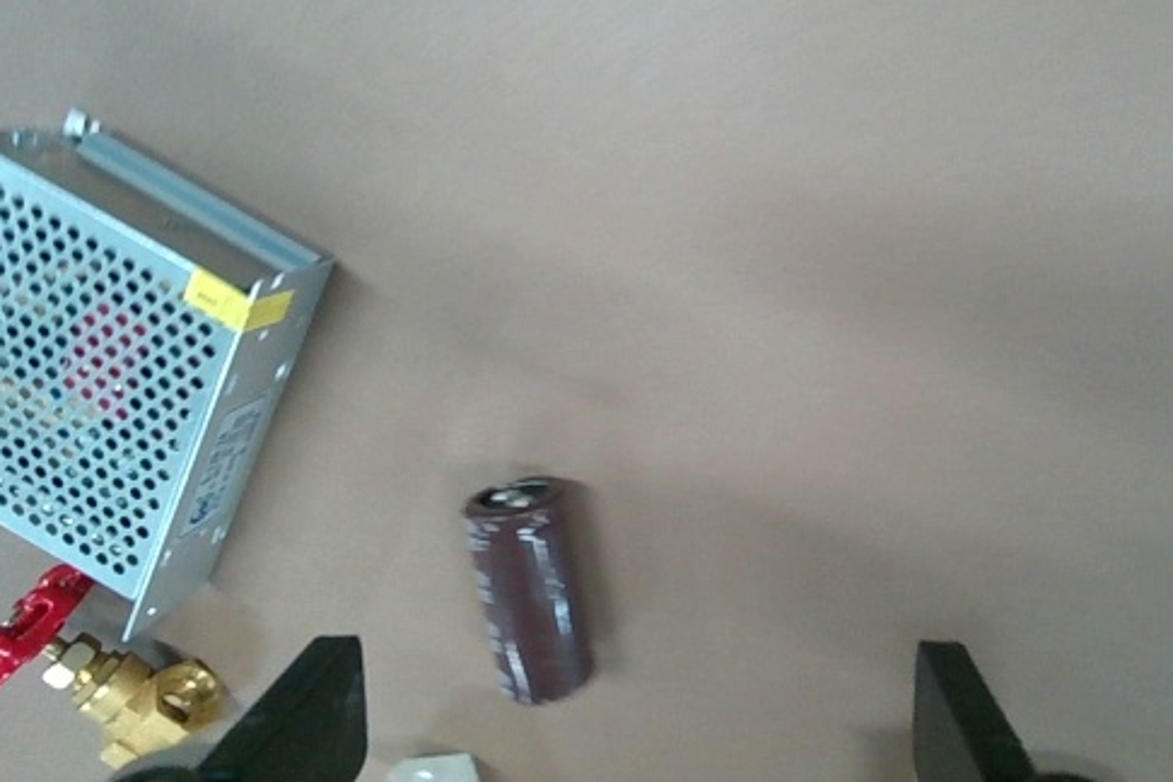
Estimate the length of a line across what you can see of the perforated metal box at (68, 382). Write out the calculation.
Real size: about 12.3 cm
Edge pixels: (9, 530), (159, 158)
Size in the image = sqrt((159 - 9)^2 + (530 - 158)^2) = 401 px
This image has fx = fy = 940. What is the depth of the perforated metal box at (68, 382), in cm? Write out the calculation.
Depth = focal length * real size / size in the image = 940 * 12.3 / 401 = 28.8 cm
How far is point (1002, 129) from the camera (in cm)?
24.4
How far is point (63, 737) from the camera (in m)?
0.35
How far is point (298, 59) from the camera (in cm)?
27.2
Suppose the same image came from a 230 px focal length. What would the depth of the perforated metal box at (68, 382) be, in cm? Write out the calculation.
Depth = focal length * real size / size in the image = 230 * 12.3 / 401 = 7.1 cm
